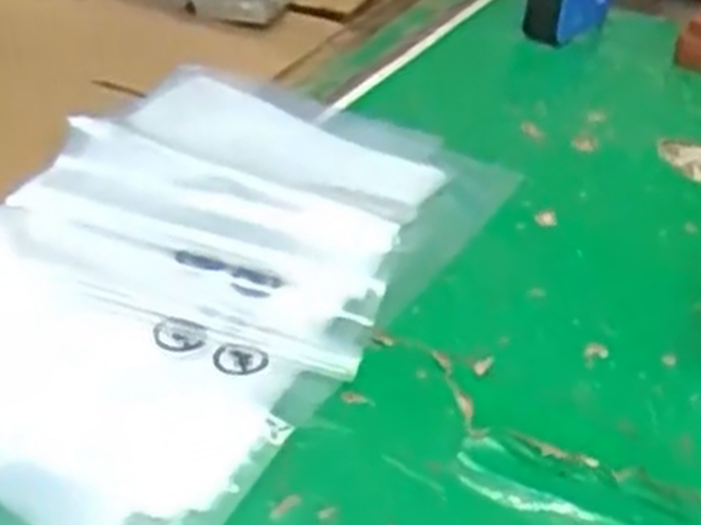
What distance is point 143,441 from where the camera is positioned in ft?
2.043

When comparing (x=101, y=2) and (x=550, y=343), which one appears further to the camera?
(x=101, y=2)

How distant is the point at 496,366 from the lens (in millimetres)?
726

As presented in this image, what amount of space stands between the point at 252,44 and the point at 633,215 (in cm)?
40.2

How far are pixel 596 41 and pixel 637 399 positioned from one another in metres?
0.563

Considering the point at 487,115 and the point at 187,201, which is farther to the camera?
the point at 487,115

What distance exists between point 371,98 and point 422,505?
0.473 m

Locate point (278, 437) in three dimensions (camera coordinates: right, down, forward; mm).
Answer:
(-42, 101, 638)

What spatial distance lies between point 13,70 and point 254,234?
0.304 meters

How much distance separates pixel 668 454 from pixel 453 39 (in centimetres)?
58.6

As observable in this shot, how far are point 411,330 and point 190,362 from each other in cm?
15.2

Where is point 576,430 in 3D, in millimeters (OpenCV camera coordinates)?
(137, 102, 679)

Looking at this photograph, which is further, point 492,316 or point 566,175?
point 566,175

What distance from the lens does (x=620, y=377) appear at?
733mm

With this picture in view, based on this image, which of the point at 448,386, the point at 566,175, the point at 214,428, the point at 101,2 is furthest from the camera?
the point at 101,2

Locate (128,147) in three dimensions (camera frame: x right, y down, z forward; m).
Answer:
(-0.166, -0.087, 0.830)

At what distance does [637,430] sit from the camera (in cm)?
68.8

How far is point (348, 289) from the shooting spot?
2.439 feet

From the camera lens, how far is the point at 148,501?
0.588 m

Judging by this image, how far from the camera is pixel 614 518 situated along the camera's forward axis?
62.2 cm

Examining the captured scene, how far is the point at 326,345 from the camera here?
69.8 cm

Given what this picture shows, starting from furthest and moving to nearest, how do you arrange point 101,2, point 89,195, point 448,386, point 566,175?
point 101,2 → point 566,175 → point 89,195 → point 448,386

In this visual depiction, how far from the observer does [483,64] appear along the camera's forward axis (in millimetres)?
1102
